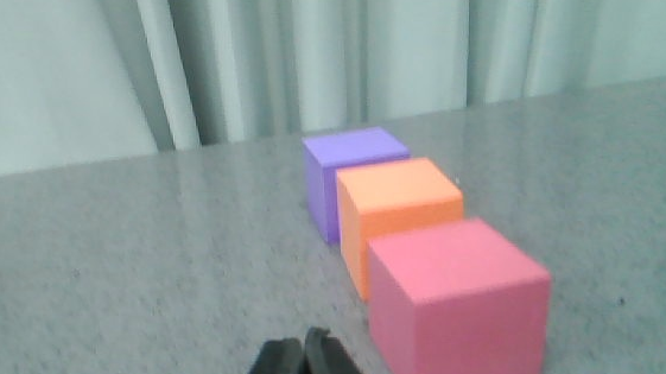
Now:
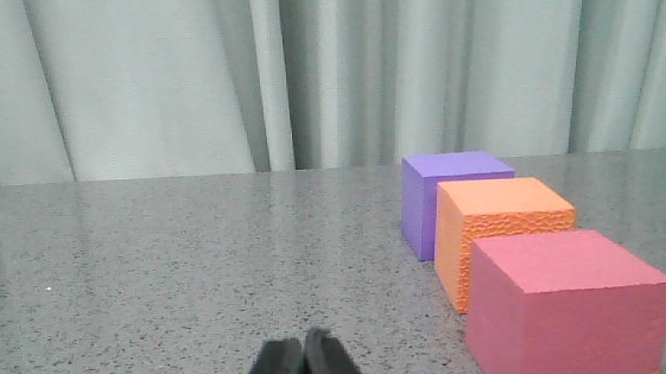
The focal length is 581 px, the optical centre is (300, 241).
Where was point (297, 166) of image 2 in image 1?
[202, 141]
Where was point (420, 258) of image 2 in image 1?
[327, 242]
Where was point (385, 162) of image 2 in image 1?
[292, 129]
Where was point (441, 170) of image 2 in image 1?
[338, 155]
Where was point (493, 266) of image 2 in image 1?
[386, 269]
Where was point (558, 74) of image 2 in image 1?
[451, 29]
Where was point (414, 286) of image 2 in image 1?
[322, 275]
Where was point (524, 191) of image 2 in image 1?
[416, 177]
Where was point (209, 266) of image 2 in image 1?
[114, 272]
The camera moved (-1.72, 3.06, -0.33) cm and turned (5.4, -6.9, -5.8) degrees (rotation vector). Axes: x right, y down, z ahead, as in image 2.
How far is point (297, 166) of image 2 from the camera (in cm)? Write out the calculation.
Same point in image 1: (202, 141)
Lens distortion: small
With the camera's turn undone = (202, 141) rotated by (-5.4, 6.9, 5.8) degrees = (281, 192)
Parallax in y = 192 - 166 = 26 px
Pixels from centre = 192 - 241 = -49 px
Depth = (focal length · move down - pixels from centre · move ahead) / parallax = (581 · 3.06 - (-49) · (-0.33)) / 26 = (1777.86 - 16.17) / 26 = 1761.69 / 26 = 67.8 cm
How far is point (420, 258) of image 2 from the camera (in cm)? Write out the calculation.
Same point in image 1: (327, 242)
Lens distortion: small
With the camera's turn undone = (327, 242) rotated by (-5.4, 6.9, 5.8) degrees = (395, 304)
Parallax in y = 304 - 258 = 46 px
Pixels from centre = 304 - 241 = 63 px
Depth = (focal length · move down - pixels from centre · move ahead) / parallax = (581 · 3.06 - 63 · (-0.33)) / 46 = (1777.86 - (-20.79)) / 46 = 1798.65 / 46 = 39.1 cm
